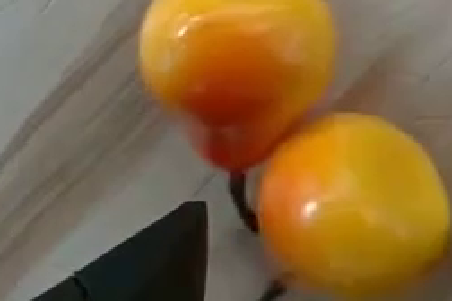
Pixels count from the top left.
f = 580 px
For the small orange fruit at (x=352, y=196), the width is 29 mm.
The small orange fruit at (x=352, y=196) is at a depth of 85 mm.
